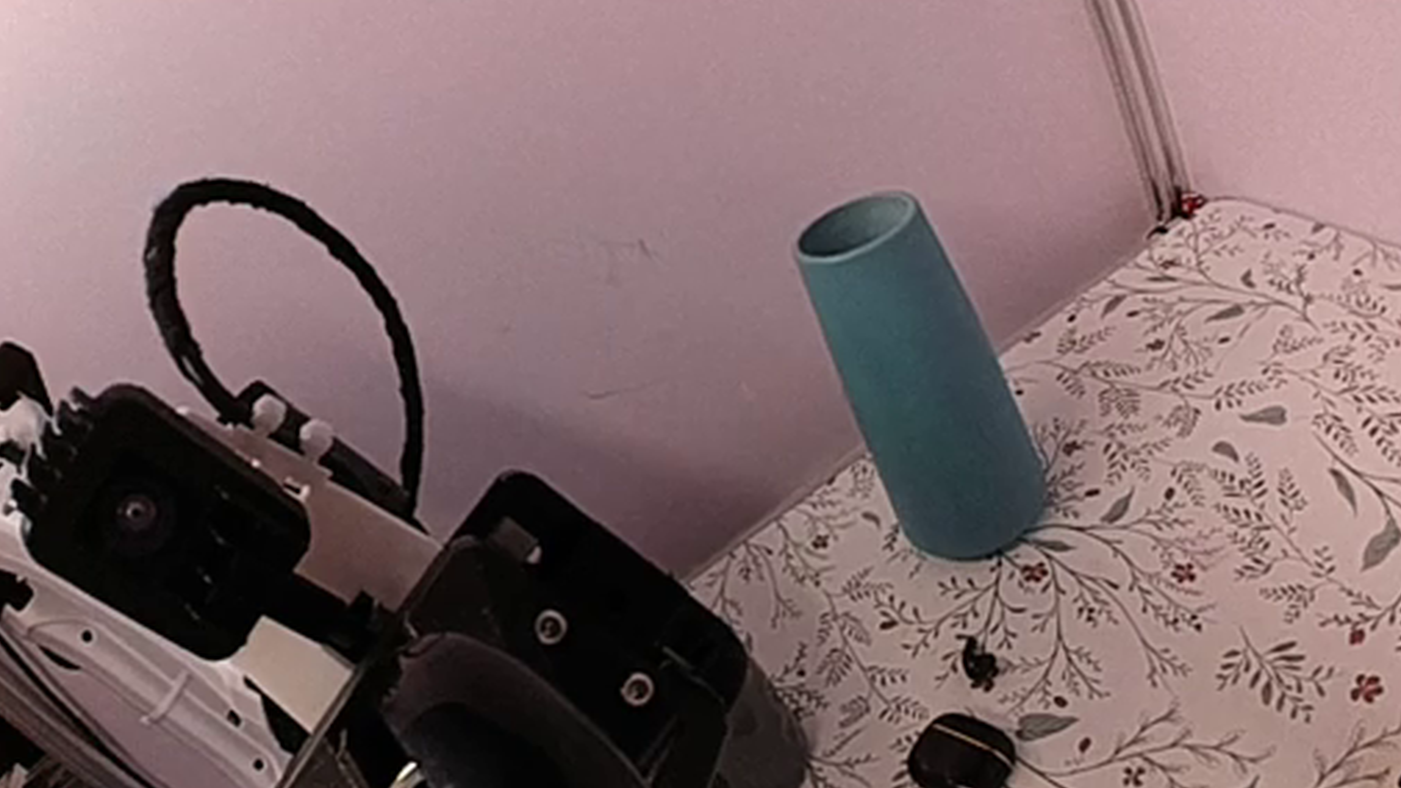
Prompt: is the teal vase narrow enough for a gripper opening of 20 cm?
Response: yep

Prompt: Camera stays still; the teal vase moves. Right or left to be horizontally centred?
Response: left

